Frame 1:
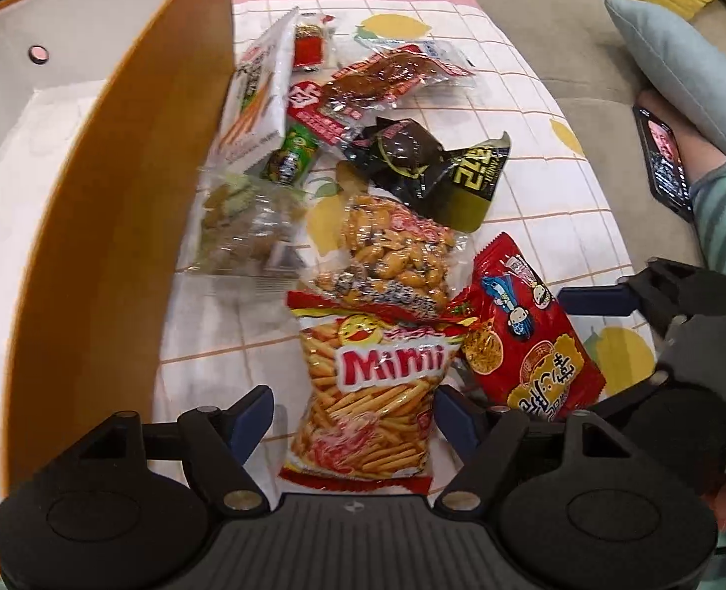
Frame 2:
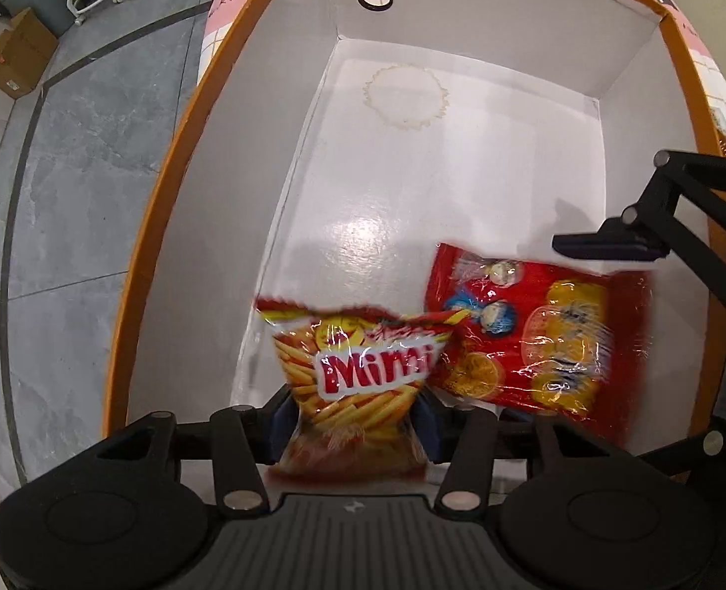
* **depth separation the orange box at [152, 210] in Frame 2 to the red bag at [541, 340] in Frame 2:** 6 centimetres
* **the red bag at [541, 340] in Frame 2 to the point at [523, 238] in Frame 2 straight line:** 7 centimetres
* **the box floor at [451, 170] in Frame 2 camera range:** 22 centimetres
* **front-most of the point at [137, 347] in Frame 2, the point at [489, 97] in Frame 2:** The point at [137, 347] in Frame 2
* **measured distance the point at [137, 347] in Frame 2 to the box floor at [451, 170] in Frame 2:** 20 centimetres
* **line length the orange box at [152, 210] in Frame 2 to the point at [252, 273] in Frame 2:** 10 centimetres
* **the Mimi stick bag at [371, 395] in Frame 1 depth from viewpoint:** 15 centimetres
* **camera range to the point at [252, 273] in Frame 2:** 21 centimetres
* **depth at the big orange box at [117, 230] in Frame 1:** 12 centimetres
